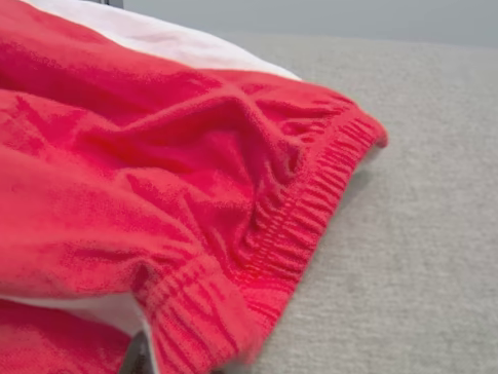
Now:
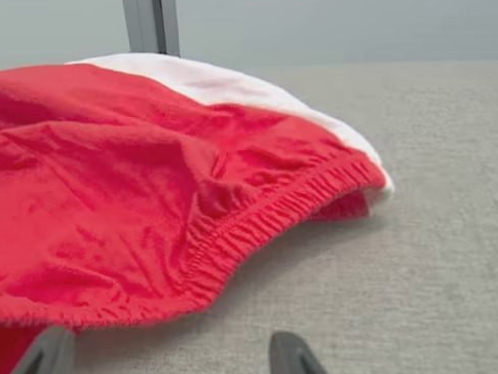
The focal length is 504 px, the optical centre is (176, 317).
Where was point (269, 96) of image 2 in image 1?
[185, 55]
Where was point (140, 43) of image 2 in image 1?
out of view
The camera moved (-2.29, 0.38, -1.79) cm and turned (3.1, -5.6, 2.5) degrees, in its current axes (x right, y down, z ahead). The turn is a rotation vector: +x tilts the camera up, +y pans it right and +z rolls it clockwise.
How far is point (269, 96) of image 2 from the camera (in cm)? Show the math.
In image 1: (185, 55)
Lens distortion: small
With the camera's turn undone = (185, 55) rotated by (-3.1, 5.6, -2.5) degrees = (223, 86)
Disparity in x = 223 − 269 = -46 px
Pixels from centre = 223 − 176 = 47 px
Depth = (focal length × move right − pixels from centre × move ahead) ÷ disparity = (504 × (-2.29) − 47 × (-1.79)) ÷ (-46) = (-1154.16 − (-84.13)) ÷ (-46) = -1070.03 ÷ (-46) = 23.3 cm
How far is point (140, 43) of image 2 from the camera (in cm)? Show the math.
In image 1: out of view, so can't triangulate
Depth ≈ 65.1 cm
